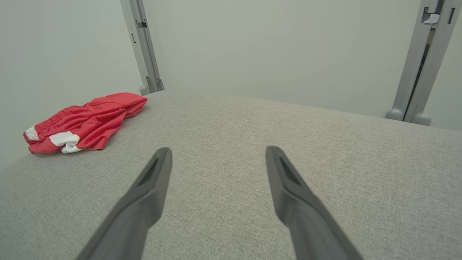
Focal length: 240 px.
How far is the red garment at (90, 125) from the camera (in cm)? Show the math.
True span ≈ 23.1 cm
Edges: (30, 145), (141, 110)
Span in pixels = √((141 − 30)² + (145 − 110)²) = 116 px
Depth = focal length × true span / span in pixels = 240 × 23.1 / 116 = 47.8 cm
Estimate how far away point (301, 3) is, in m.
0.687
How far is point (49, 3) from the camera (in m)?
0.723
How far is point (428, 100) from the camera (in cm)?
61.8
